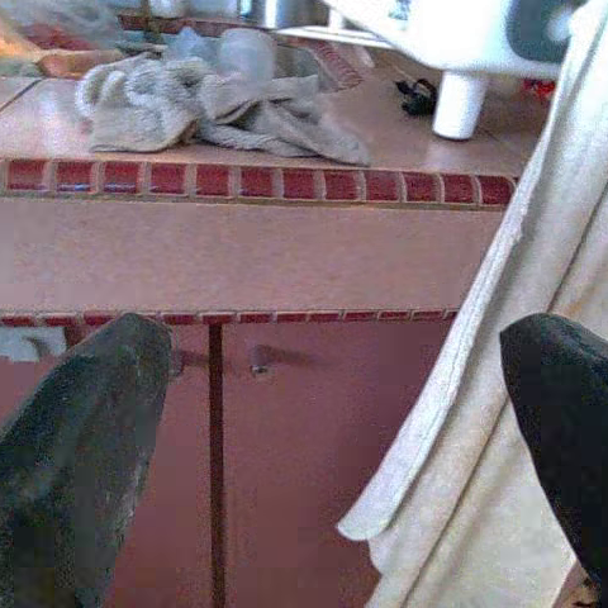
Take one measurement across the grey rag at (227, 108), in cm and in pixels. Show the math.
Real size ≈ 13.6 cm
Opposite edges: (76, 100), (321, 113)
Size in the image = √((321 - 76)² + (113 - 100)²) = 245 px
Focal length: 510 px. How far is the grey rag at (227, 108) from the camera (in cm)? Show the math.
Distance from the camera = focal length · real size / size in the image = 510 · 13.6 / 245 = 28.3 cm
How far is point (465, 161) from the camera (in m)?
0.273
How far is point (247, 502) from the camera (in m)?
0.482
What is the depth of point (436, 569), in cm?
39.5
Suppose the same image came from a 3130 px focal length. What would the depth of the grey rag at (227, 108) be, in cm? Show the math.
Distance from the camera = focal length · real size / size in the image = 3130 · 13.6 / 245 = 173.7 cm
